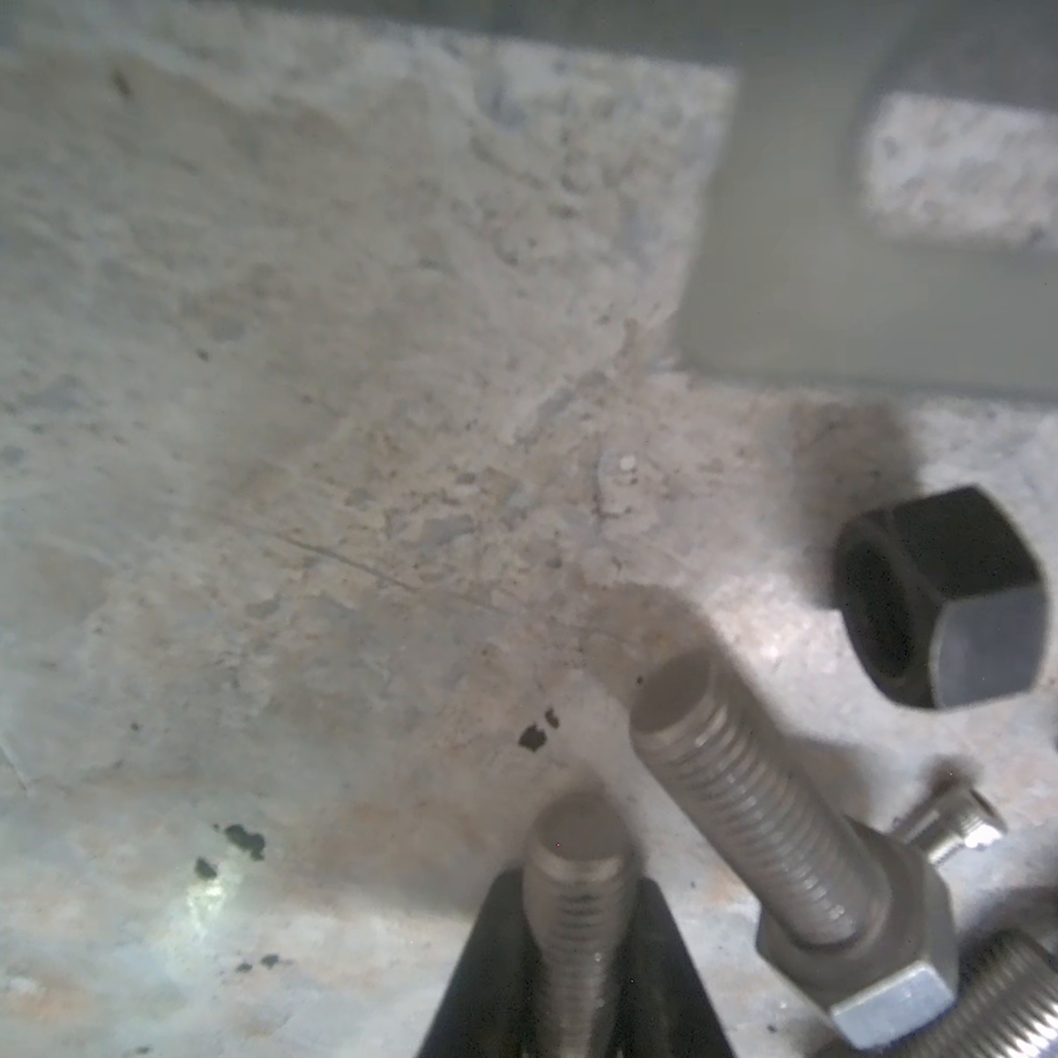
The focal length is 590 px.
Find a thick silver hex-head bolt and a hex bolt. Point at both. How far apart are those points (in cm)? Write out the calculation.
Thick silver hex-head bolt: pixel (853, 927), depth ~ 7.2 cm
Hex bolt: pixel (707, 740), depth ~ 6.7 cm
Difference across the image ~ 3.0 cm
Depth difference = 7.2 - 6.7 = 0.5 cm
Straight-line distance = sqrt(difference across the image**2 + depth difference**2) = sqrt(3.0**2 + 0.5**2) = 3.0 cm
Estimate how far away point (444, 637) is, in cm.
7.6
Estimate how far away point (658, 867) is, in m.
0.095
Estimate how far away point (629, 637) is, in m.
0.078
